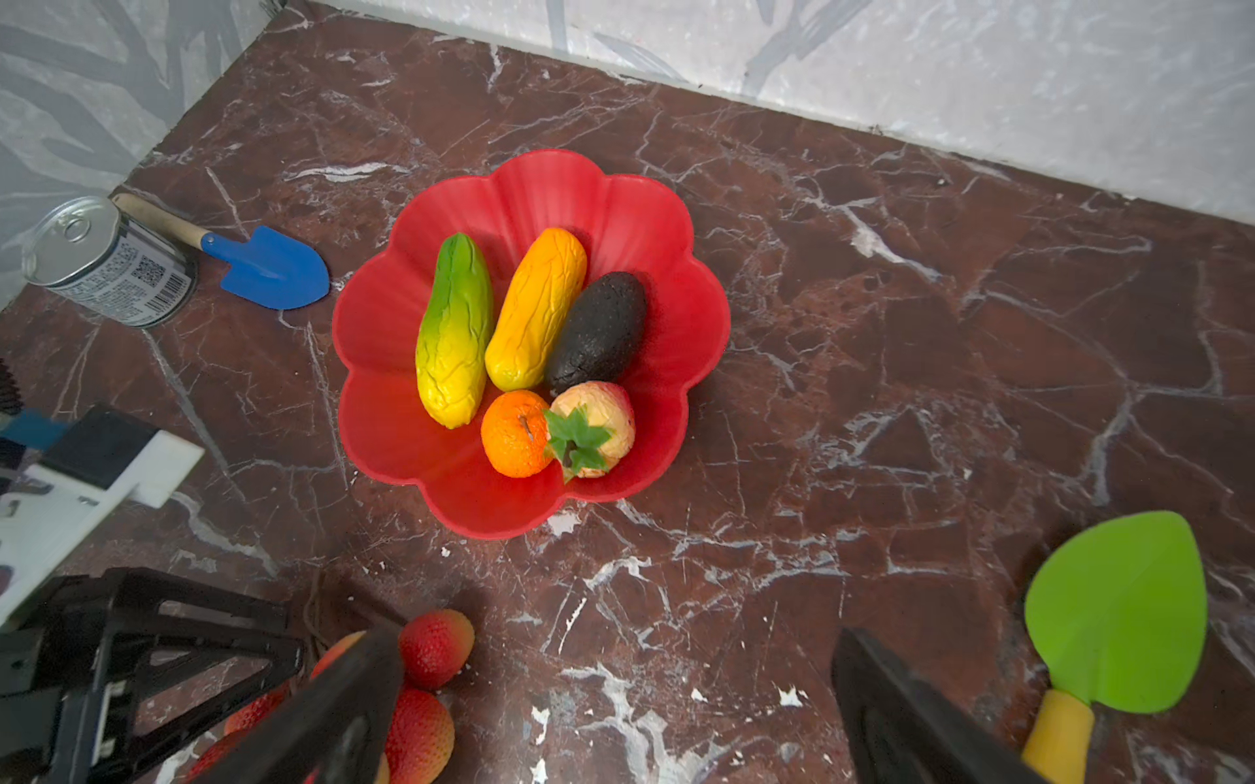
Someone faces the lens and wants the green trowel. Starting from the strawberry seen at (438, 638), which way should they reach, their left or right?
left

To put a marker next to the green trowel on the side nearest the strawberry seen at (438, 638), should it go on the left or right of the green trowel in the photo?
left

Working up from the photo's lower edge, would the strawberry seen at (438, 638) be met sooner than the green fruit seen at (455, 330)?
yes

